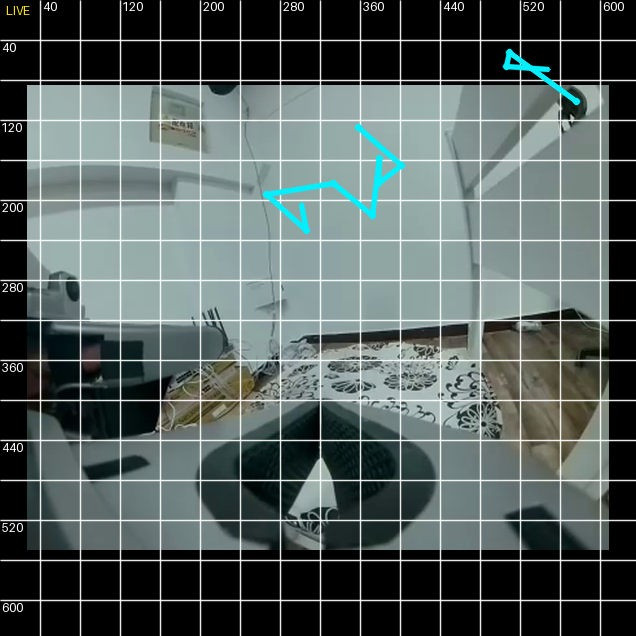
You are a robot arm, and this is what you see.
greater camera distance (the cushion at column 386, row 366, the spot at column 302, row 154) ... The spot at column 302, row 154.
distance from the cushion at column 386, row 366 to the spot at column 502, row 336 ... 113.3 centimetres.
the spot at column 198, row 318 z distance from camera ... 104.2 centimetres.
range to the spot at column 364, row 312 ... 138.0 centimetres.
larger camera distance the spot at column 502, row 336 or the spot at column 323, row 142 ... The spot at column 323, row 142.
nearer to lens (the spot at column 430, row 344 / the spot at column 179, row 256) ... The spot at column 179, row 256.
